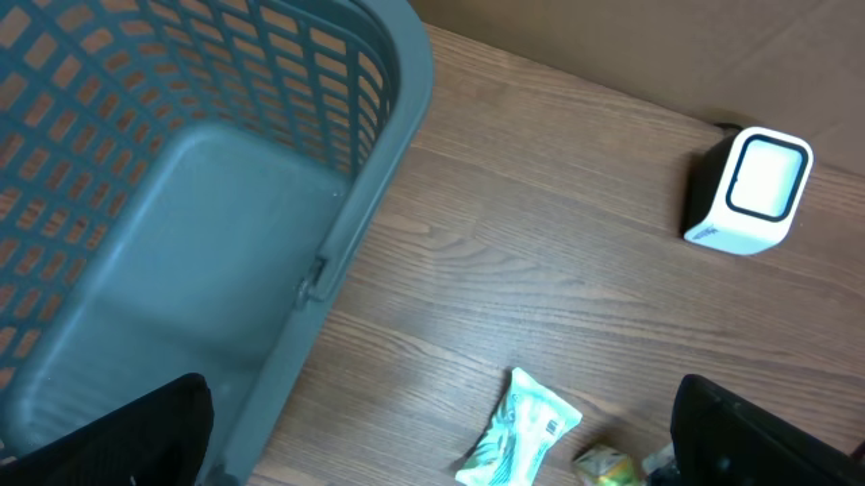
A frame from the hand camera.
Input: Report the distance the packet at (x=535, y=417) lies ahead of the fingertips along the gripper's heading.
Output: 25 cm
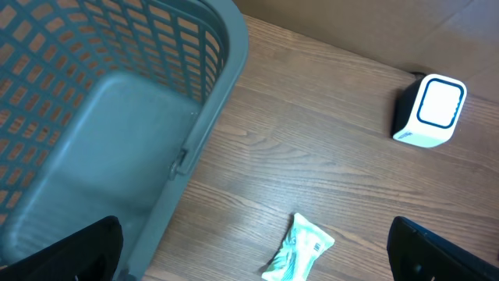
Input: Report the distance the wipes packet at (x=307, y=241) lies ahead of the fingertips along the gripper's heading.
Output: 25 cm
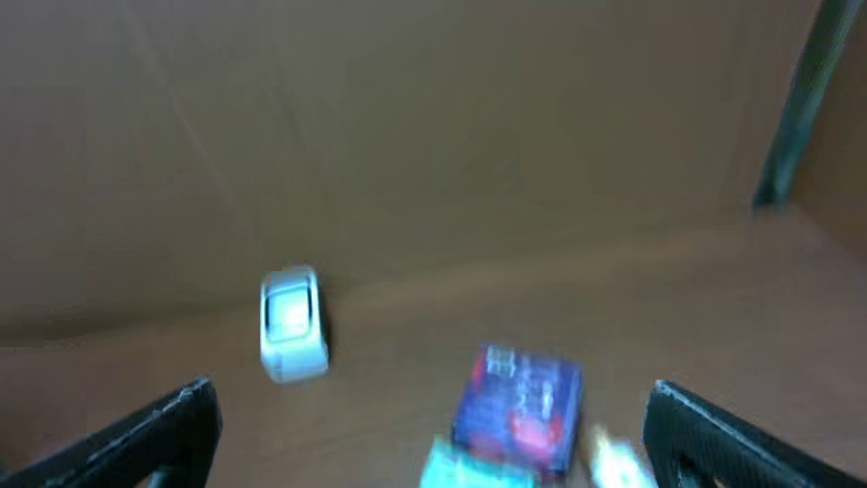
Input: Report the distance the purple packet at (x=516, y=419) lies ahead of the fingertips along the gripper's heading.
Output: 28 cm
